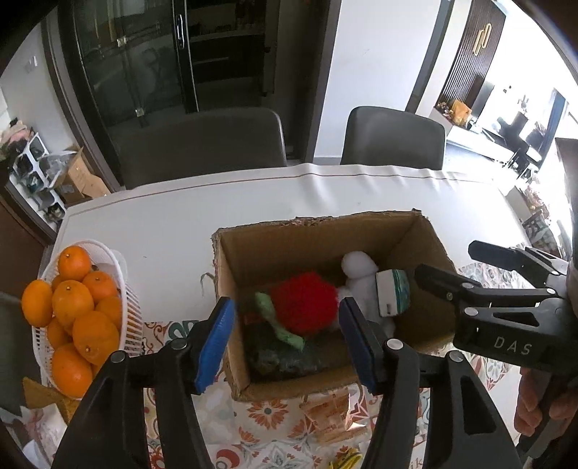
The table near 163,224 appears at a camera distance of 371mm.
Measured from the camera, the spot at pixel 143,313 is 287mm away.
Looking at the spot at pixel 208,152 and the spot at pixel 451,154, the one further back is the spot at pixel 451,154.
The 3D distance between the table near 163,224 and the spot at pixel 271,137 comes to 273mm.
The z-distance from the camera to the spot at pixel 301,152 is 1528mm.
The spot at pixel 372,233 appears at a camera distance of 243mm.
